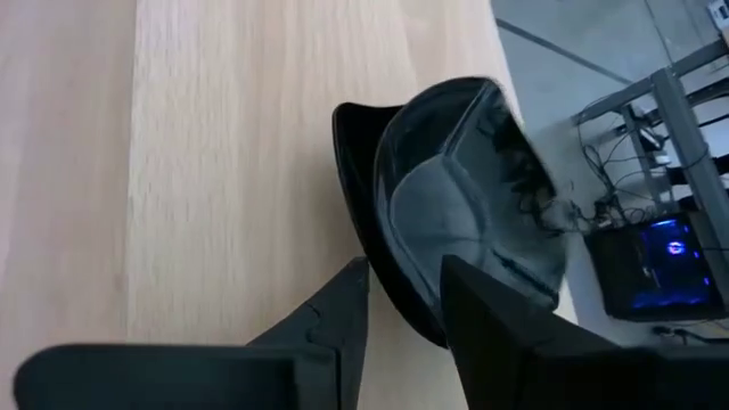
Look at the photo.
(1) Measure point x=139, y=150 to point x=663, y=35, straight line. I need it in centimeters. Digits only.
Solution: 474.1
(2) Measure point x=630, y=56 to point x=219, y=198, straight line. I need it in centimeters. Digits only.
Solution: 402.1
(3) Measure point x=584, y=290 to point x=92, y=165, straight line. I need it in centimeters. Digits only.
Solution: 222.4
